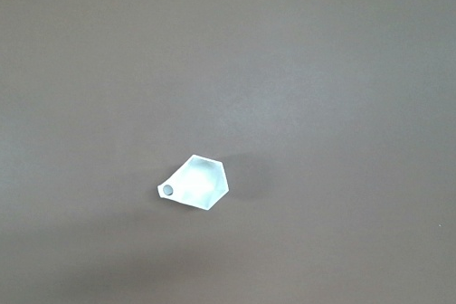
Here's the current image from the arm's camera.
Depth estimate for the cup, please. Give it in centimeters. Tell me briefly. 58.5 cm, roughly.
Edge to edge, how wide is the cup? Give it in centimeters. Tell me briefly. Around 9.6 cm across.
